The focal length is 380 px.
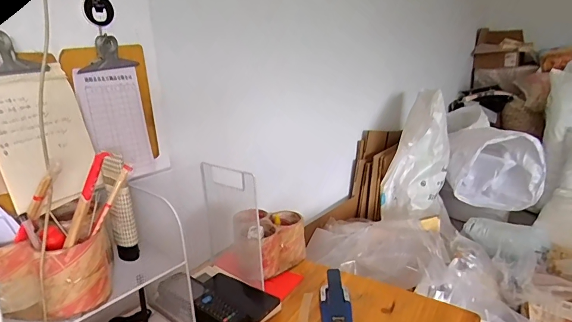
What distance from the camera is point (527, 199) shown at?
5.470 ft

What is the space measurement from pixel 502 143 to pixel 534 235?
50.5 cm

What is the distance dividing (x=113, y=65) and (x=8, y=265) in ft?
1.061

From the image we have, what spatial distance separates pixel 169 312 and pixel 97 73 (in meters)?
0.416

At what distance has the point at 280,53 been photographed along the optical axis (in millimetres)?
1619

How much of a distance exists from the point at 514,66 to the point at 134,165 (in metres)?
2.352

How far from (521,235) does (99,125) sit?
1.238m

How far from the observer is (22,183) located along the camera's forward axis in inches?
18.62

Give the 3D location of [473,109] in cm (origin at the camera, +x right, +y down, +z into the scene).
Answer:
(113.3, -31.0, 229.6)

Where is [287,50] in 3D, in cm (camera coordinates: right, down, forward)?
(0.5, -47.0, 160.9)

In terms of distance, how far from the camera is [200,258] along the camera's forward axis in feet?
2.676

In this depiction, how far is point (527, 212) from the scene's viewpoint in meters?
1.782

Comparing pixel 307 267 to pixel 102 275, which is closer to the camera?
pixel 102 275

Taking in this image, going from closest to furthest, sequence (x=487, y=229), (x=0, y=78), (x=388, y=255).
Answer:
1. (x=0, y=78)
2. (x=388, y=255)
3. (x=487, y=229)

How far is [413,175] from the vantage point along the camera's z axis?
1.683 metres

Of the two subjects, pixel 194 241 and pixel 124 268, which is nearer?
pixel 124 268

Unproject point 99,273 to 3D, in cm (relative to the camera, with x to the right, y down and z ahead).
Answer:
(-23.6, 14.3, 48.6)

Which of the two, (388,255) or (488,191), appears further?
(488,191)

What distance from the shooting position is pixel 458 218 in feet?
6.123

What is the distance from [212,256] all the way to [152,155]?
265 mm

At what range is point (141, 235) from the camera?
0.648 m

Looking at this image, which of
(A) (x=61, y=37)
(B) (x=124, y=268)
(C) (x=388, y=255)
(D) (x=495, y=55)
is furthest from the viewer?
(D) (x=495, y=55)

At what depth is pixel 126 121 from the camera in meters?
0.640
